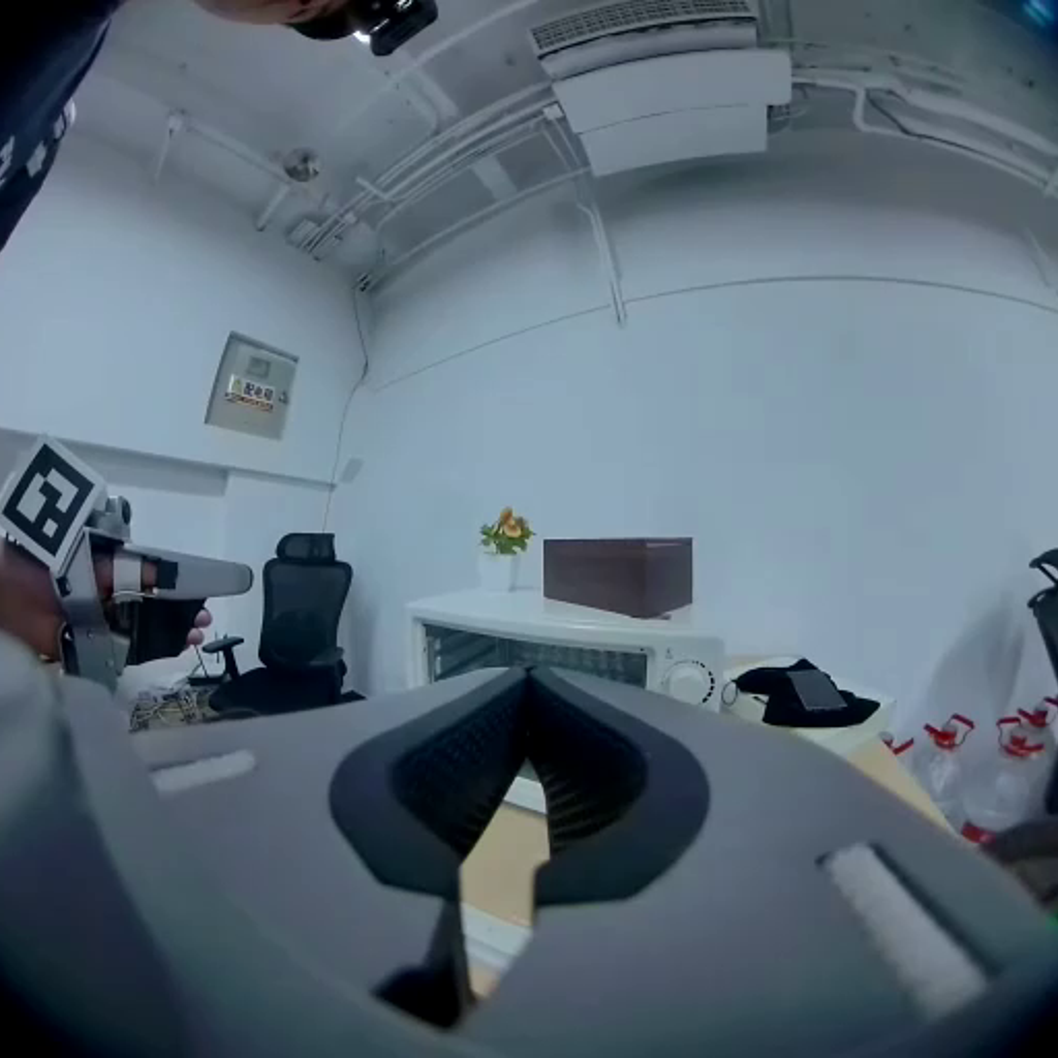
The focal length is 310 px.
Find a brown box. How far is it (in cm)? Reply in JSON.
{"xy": [637, 579], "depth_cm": 36.4}
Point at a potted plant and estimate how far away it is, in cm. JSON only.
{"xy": [507, 538], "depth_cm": 56.2}
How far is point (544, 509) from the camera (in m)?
1.244
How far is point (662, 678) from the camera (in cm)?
29.5
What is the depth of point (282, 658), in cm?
123.3
